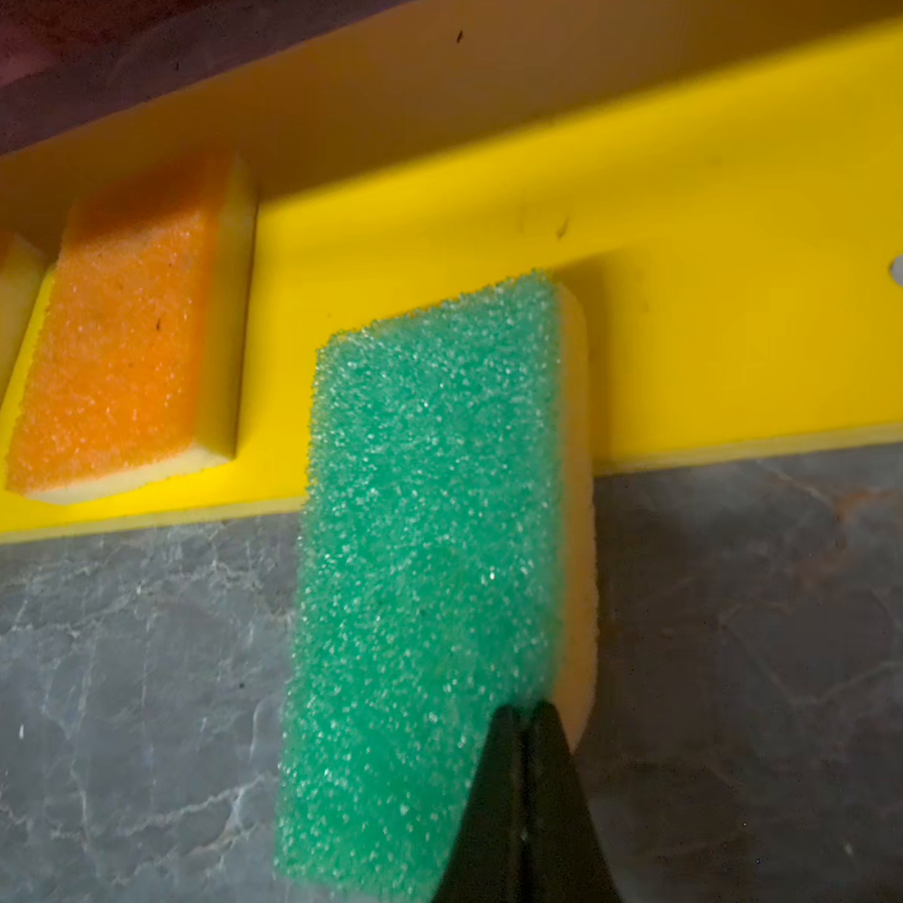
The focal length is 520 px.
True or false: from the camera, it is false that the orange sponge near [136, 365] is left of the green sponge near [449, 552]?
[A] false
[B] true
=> A
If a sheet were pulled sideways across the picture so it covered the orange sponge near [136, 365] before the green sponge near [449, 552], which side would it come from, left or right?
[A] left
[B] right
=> A
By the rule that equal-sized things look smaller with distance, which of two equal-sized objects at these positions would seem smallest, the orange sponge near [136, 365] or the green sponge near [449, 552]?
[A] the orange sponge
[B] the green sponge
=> A
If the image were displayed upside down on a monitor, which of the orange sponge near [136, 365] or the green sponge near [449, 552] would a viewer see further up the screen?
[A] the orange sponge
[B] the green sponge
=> B
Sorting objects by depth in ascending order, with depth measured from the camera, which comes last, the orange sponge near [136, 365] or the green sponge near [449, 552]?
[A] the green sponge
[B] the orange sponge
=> B
